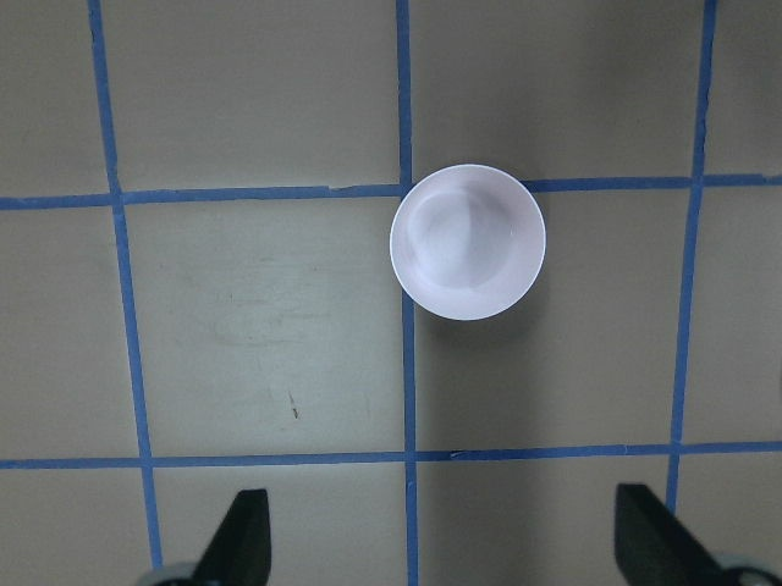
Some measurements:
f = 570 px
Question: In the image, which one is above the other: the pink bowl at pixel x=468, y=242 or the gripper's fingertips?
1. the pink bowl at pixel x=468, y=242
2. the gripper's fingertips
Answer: 1

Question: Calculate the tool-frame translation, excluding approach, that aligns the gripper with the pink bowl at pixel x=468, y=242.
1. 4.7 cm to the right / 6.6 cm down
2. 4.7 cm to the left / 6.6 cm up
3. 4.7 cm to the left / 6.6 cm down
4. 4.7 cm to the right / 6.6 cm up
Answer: 4

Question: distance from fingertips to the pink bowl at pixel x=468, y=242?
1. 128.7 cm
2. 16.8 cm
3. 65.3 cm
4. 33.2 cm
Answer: 4

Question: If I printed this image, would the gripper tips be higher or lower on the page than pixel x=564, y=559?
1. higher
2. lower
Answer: 1

